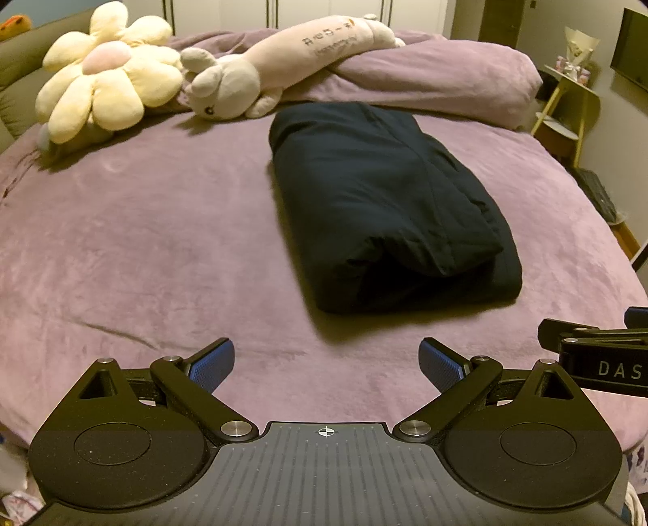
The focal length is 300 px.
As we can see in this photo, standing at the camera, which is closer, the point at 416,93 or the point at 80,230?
the point at 80,230

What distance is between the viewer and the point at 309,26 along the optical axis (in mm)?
602

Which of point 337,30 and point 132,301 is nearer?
point 132,301

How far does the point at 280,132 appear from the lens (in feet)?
1.348

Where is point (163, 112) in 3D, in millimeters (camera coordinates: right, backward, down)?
(-458, -700, -444)

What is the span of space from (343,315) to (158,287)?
221mm

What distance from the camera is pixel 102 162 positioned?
54.4cm

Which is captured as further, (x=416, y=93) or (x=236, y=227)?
(x=416, y=93)

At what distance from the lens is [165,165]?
51.9 centimetres

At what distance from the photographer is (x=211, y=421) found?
0.063m

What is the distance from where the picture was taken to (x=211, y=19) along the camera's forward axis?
5.010 feet

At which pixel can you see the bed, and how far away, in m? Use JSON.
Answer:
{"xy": [121, 242], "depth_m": 0.375}

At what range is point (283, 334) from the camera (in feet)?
0.954

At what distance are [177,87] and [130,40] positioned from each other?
0.270 m

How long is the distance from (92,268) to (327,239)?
34.1 cm

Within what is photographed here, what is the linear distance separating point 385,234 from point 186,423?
0.674 ft

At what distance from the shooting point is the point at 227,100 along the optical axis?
1.985ft

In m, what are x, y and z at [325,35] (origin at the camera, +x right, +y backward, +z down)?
(0.006, -0.605, -0.589)
